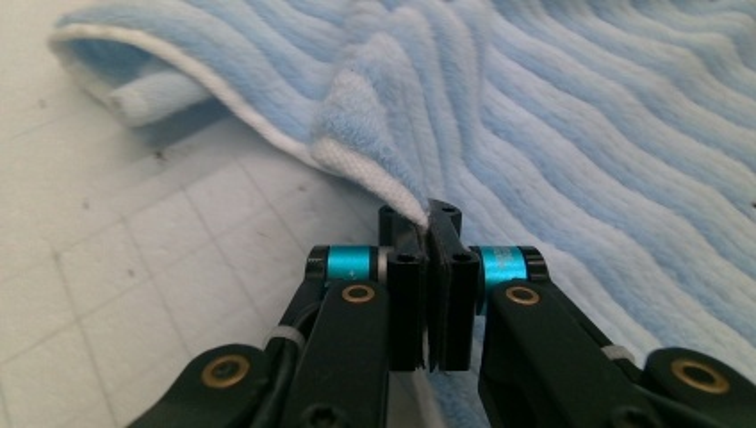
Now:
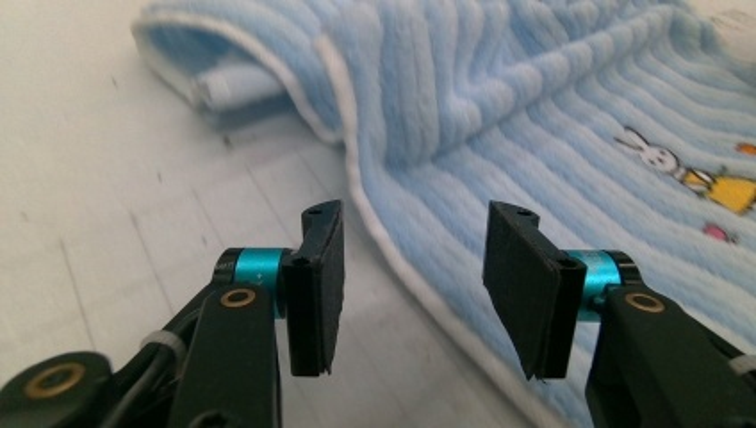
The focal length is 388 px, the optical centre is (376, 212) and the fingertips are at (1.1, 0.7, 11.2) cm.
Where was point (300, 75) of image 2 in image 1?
[228, 76]
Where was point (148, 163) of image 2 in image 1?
[75, 190]
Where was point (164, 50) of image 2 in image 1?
[94, 65]
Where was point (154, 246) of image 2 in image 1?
[76, 285]
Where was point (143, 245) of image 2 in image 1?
[65, 284]
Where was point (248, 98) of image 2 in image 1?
[169, 107]
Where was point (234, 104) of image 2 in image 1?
[153, 115]
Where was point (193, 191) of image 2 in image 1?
[121, 218]
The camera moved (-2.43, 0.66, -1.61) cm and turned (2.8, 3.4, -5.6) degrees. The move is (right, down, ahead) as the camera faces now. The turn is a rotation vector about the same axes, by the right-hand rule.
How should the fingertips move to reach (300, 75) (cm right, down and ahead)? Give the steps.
Match in image 1: (228, 76)
Lens distortion: small
Without the rotation = (228, 76) rotated by (-2.8, -3.4, 5.6) degrees = (217, 79)
Shift in x = 217 - 300 = -83 px
Pixels from centre = 217 - 376 = -159 px
Depth = (focal length × move right - pixels from centre × move ahead) / shift = (388 × (-2.43) - (-159) × (-1.61)) / (-83) = (-942.84 - 255.99) / (-83) = -1198.83 / (-83) = 14.4 cm
Right of the camera = (x - centre x) × depth / focal length = (300 - 376) × 14.4 / 388 = -2.8 cm
Down from the camera = (y - centre y) × depth / focal length = (75 - 212) × 14.4 / 388 = -5.1 cm
From the fingertips = (right, down, depth) - fingertips = (-2.8, -5.1, 14.4) - (1.1, 0.7, 11.2) = (-3.9, -5.8, 3.2) cm
Between the fingers? no
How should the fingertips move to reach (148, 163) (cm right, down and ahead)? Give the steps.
Match in image 1: (75, 190)
Lens distortion: small
Without the rotation = (75, 190) rotated by (-2.8, -3.4, 5.6) degrees = (40, 177)
Shift in x = 40 - 148 = -108 px
Pixels from centre = 40 - 376 = -336 px
Depth = (focal length × move right - pixels from centre × move ahead) / shift = (388 × (-2.43) - (-336) × (-1.61)) / (-108) = (-942.84 - 540.96) / (-108) = -1483.8 / (-108) = 13.7 cm
Right of the camera = (x - centre x) × depth / focal length = (148 - 376) × 13.7 / 388 = -8.1 cm
Down from the camera = (y - centre y) × depth / focal length = (163 - 212) × 13.7 / 388 = -1.7 cm
From the fingertips = (right, down, depth) - fingertips = (-8.1, -1.7, 13.7) - (1.1, 0.7, 11.2) = (-9.2, -2.4, 2.5) cm
Between the fingers? no
